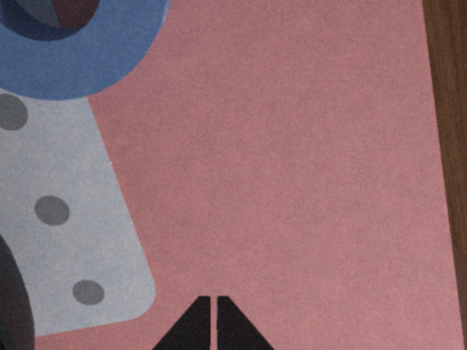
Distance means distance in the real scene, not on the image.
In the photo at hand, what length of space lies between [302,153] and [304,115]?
1.3 centimetres

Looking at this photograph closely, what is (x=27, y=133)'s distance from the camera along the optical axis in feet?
0.508

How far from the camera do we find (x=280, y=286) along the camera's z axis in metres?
0.186

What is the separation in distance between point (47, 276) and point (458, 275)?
115.5cm

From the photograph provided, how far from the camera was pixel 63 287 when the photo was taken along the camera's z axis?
0.600ft

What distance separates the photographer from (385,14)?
14.3cm

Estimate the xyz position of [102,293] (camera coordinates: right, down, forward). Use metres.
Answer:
(-0.050, 0.045, 0.184)

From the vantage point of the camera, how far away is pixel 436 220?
0.175 metres

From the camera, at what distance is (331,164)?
164 millimetres

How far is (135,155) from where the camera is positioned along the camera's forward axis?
6.30 inches

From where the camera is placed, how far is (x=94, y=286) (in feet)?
0.600

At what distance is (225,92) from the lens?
15.2 cm

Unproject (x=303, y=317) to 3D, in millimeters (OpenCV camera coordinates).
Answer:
(27, 56, 193)

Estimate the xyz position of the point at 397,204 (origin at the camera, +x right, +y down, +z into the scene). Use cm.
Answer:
(5.6, 1.0, 17.1)
